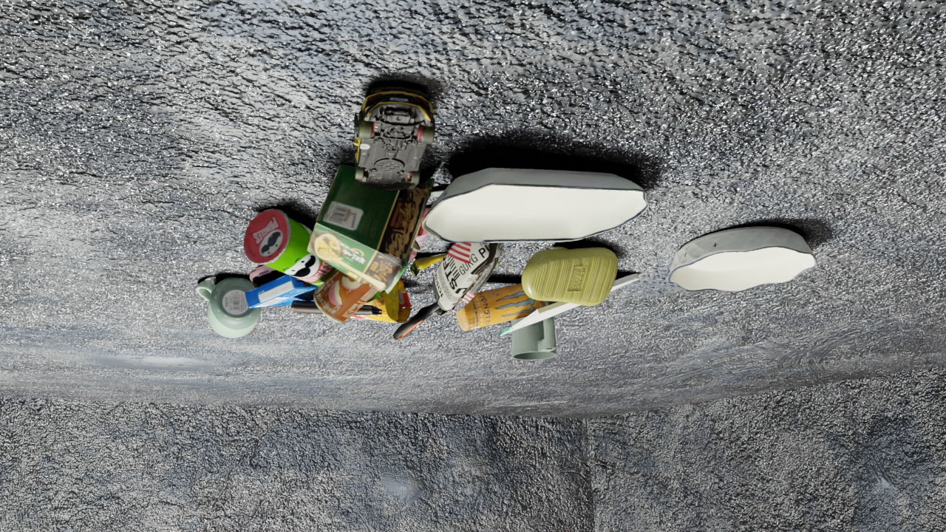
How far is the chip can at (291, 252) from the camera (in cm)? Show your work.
Edge pixels: (244, 235), (332, 267)
True span across the view ≈ 12.7 cm
Span in the image = √((332 − 244)² + (267 − 235)²) = 94 px
Focal length ≈ 680 px
Depth = focal length × true span / span in the image = 680 × 12.7 / 94 = 91.9 cm
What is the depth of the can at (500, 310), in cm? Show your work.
Edge pixels: (457, 320), (543, 302)
True span across the view ≈ 14.7 cm
Span in the image = √((543 − 457)² + (320 − 302)²) = 88 px
Depth = focal length × true span / span in the image = 680 × 14.7 / 88 = 113.6 cm
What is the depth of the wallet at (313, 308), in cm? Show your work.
Edge pixels: (290, 306), (379, 309)
True span across the view ≈ 13.6 cm
Span in the image = √((379 − 290)² + (309 − 306)²) = 89 px
Depth = focal length × true span / span in the image = 680 × 13.6 / 89 = 103.9 cm
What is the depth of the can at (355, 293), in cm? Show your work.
Edge pixels: (314, 292), (410, 308)
True span across the view ≈ 12.7 cm
Span in the image = √((410 − 314)² + (308 − 292)²) = 97 px
Depth = focal length × true span / span in the image = 680 × 12.7 / 97 = 89.0 cm
